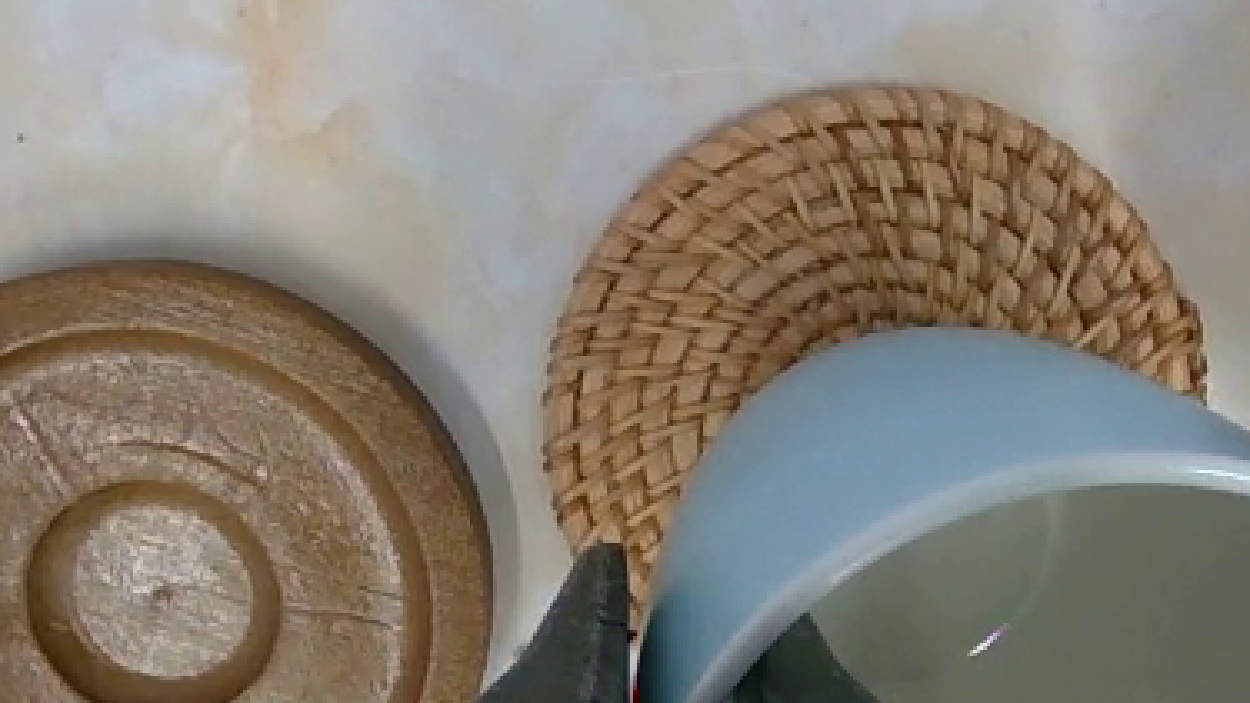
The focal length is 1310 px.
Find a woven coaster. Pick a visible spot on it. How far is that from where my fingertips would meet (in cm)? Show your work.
Where the fingertips would meet: pixel (691, 593), depth ≈ 14.9 cm
Woven coaster: pixel (861, 208), depth ≈ 20.2 cm
Forward = object depth − fingertip depth = 20.2 − 14.9 = 5.3 cm
Right of the fingertips ≈ 2.7 cm
Down from the fingertips ≈ -5.3 cm
Total distance = √(forward² + right² + down²) = √(5.3² + 2.7² + (-5.3)²) = 8.0 cm
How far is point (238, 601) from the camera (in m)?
0.212
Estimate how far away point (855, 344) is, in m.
0.186
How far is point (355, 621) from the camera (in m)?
0.211
